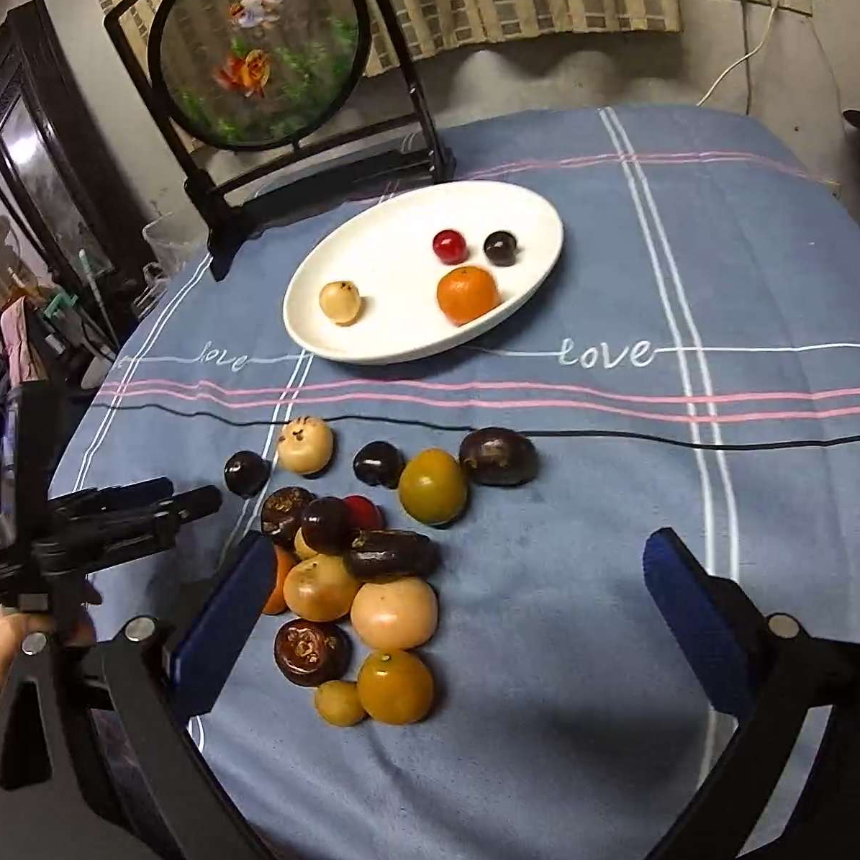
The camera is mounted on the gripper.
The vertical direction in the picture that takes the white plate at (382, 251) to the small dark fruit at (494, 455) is down.
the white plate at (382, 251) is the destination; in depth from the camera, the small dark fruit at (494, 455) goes farther
